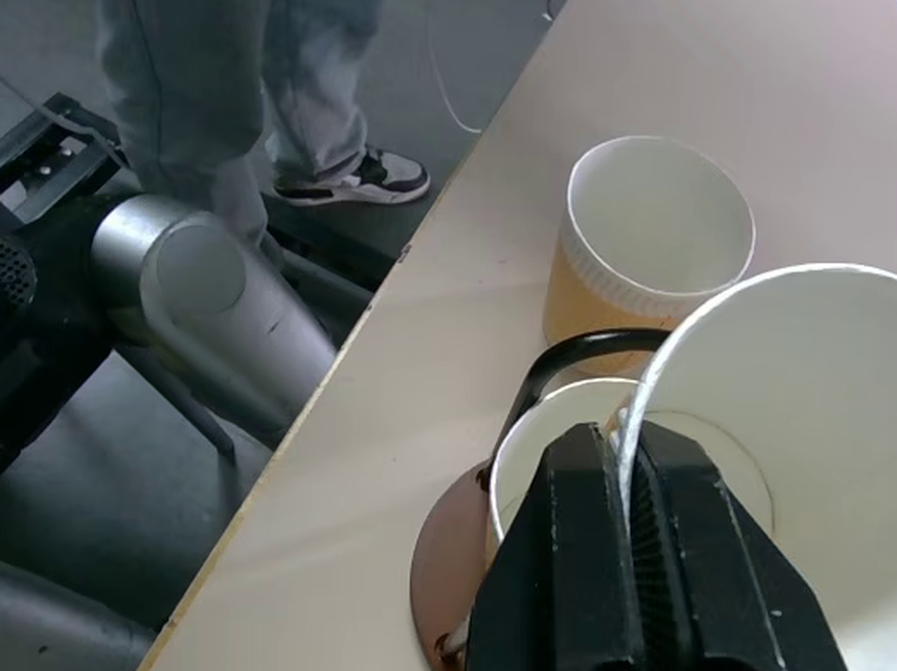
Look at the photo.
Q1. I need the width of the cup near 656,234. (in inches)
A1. 2.9 in

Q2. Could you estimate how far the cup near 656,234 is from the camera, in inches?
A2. 10.9 in

